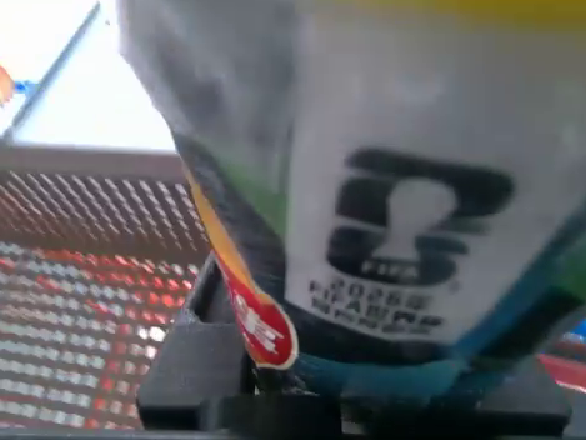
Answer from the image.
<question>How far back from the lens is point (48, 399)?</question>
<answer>27.1 centimetres from the camera.</answer>
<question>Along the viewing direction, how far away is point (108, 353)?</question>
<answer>The camera is 27.9 centimetres from point (108, 353).</answer>
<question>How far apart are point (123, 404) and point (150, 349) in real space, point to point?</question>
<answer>About 3.6 centimetres, straight-line.</answer>
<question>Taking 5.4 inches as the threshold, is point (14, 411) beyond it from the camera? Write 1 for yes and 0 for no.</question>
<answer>1</answer>
